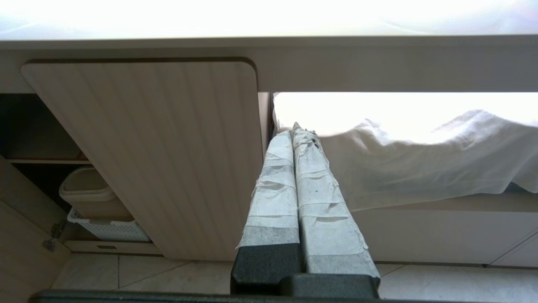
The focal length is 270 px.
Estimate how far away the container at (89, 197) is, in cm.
90.0
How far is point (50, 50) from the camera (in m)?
0.41
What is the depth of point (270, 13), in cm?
42.1
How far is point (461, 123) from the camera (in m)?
0.64
